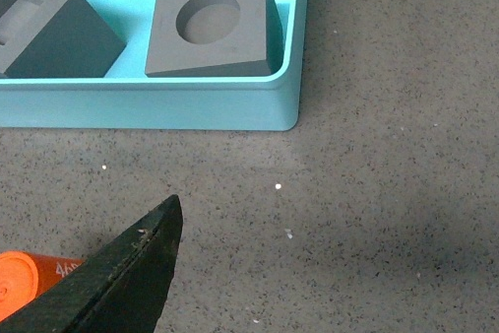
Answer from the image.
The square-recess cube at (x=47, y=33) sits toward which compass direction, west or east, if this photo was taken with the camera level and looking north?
west
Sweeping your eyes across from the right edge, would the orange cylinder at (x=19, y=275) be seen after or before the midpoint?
after
